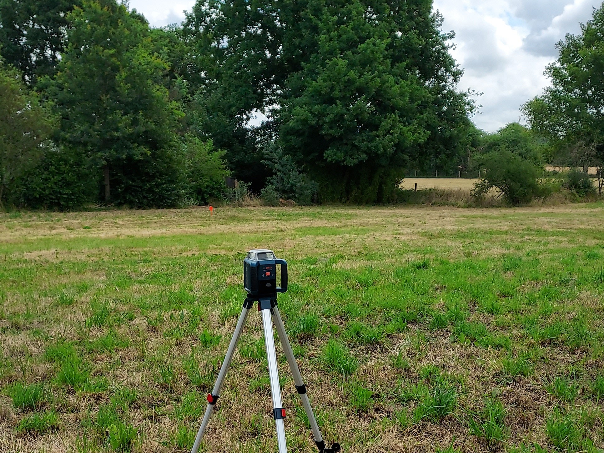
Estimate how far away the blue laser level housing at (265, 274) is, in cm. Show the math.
Opposite edges: (265, 249), (265, 297)
Actual size ≈ 22.8 cm
Apparent size = 297 - 249 = 48 px
Focal length ≈ 670 px
Distance = focal length * actual size / apparent size = 670 * 22.8 / 48 = 318.2 cm
